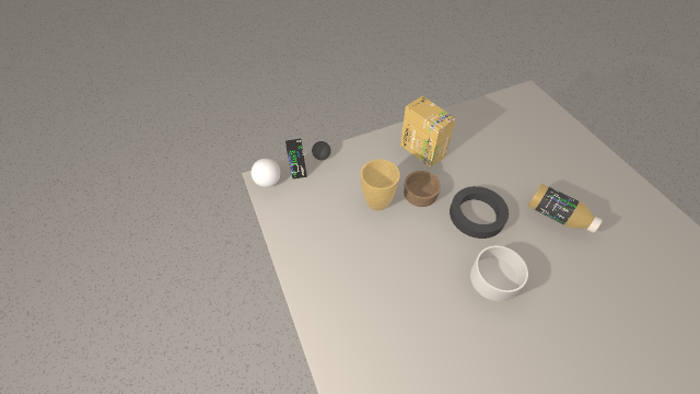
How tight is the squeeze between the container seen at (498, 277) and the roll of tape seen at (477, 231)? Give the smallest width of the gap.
roughly 40 millimetres

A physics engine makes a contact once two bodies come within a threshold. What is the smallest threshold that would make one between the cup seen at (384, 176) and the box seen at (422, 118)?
roughly 112 millimetres

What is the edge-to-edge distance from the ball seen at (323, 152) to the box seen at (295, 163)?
roughly 24 millimetres

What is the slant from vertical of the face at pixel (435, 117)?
roughly 89 degrees

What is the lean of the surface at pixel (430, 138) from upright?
roughly 0 degrees

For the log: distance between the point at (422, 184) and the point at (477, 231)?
roughly 156 millimetres

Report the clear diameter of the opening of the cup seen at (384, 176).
roughly 67 millimetres

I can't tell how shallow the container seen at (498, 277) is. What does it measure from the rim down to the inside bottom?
roughly 40 millimetres

